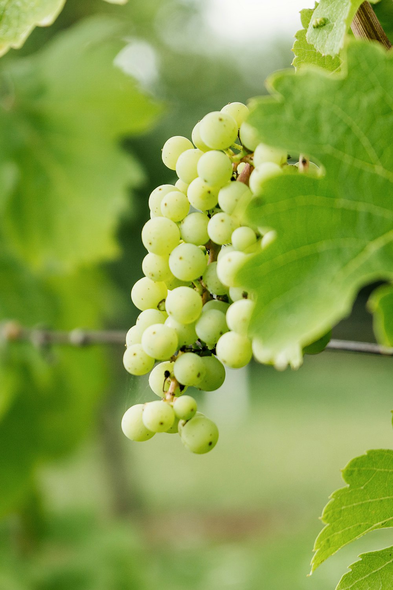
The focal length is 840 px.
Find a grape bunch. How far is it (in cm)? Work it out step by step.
Pixel: (197, 275)
Edges: (168, 430), (232, 102)
Apparent size = sqrt((232 - 168)**2 + (430 - 102)**2) = 334 px
Real size ~ 12.0 cm
Distance from the camera = focal length * real size / apparent size = 840 * 12.0 / 334 = 30.2 cm
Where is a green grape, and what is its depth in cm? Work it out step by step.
Pixel: (160, 235)
Edges: (142, 230), (179, 241)
Apparent size = sqrt((179 - 142)**2 + (241 - 230)**2) = 39 px
Real size ~ 1.4 cm
Distance from the camera = focal length * real size / apparent size = 840 * 1.4 / 39 = 30.2 cm
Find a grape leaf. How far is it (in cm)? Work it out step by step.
Pixel: (309, 49)
Edges: (300, 10), (329, 70)
Apparent size = sqrt((329 - 300)**2 + (70 - 10)**2) = 67 px
Real size ~ 2.7 cm
Distance from the camera = focal length * real size / apparent size = 840 * 2.7 / 67 = 33.9 cm
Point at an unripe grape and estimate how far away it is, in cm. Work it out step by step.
Pixel: (199, 435)
Edges: (184, 446), (215, 424)
Apparent size = sqrt((215 - 184)**2 + (446 - 424)**2) = 38 px
Real size ~ 1.4 cm
Distance from the camera = focal length * real size / apparent size = 840 * 1.4 / 38 = 30.9 cm
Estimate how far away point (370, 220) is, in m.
0.253
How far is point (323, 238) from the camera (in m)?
0.252
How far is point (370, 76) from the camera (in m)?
0.255
